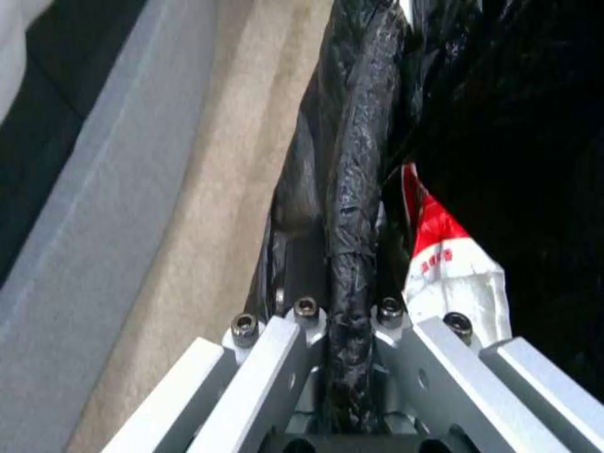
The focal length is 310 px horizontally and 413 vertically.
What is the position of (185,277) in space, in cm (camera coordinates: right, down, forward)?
(-19.8, 6.0, 51.8)

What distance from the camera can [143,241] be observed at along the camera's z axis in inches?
19.74

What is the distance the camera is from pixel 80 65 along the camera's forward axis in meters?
0.38

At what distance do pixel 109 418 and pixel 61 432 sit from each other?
0.06 meters

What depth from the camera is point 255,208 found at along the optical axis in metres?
0.55

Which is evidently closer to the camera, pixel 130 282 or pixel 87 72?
pixel 87 72

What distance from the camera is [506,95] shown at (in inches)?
7.02

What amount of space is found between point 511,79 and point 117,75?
47.3cm

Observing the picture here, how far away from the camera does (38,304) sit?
0.35m

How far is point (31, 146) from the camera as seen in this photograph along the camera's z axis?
0.33 meters

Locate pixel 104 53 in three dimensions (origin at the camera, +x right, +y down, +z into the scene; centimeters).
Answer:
(-26.8, -17.8, 41.0)

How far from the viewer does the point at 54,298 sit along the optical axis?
36.7 cm

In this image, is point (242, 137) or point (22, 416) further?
point (242, 137)

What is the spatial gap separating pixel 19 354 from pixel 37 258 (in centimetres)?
8.2

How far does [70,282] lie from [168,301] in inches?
5.80

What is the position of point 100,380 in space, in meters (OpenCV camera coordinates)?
(-0.314, 0.175, 0.472)

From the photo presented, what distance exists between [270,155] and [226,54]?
261 millimetres

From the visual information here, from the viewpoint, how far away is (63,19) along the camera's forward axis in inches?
13.46

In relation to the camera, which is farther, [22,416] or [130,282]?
[130,282]

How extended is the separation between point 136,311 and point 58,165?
0.21 m

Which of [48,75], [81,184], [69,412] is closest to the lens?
[48,75]

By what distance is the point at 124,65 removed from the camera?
0.44 m

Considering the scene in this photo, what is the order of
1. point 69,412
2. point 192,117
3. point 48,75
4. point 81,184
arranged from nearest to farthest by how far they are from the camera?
1. point 48,75
2. point 81,184
3. point 69,412
4. point 192,117
